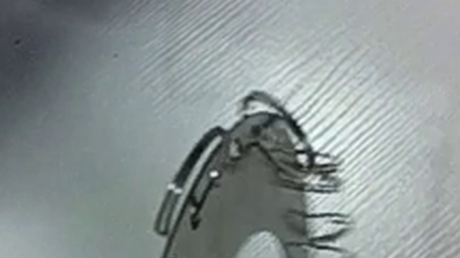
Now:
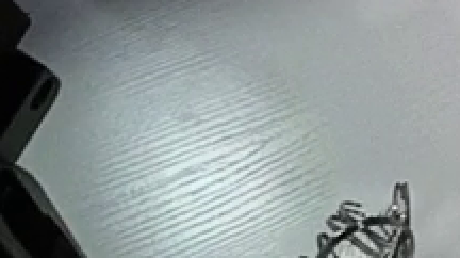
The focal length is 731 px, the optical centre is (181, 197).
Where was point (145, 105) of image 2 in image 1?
[154, 98]
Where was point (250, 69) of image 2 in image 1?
[250, 26]
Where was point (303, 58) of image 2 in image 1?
out of view
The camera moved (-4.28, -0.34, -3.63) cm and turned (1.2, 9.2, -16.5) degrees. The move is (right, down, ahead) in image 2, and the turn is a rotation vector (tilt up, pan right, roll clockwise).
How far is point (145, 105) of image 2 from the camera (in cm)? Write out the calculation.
In image 1: (154, 98)
Lens distortion: small
Corrected for the turn = (154, 98) rotated by (-1.2, -9.2, 16.5) degrees = (64, 91)
Disparity in x = 64 - 145 = -81 px
Pixels from centre = 64 - 181 = -117 px
Depth = (focal length * move right - pixels from centre * move ahead) / disparity = (731 * (-4.28) - (-117) * (-3.63)) / (-81) = (-3128.68 - 424.71) / (-81) = -3553.39 / (-81) = 43.9 cm
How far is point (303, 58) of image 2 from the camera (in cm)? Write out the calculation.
In image 1: out of view, so can't triangulate
Depth by eye ~ 43.9 cm
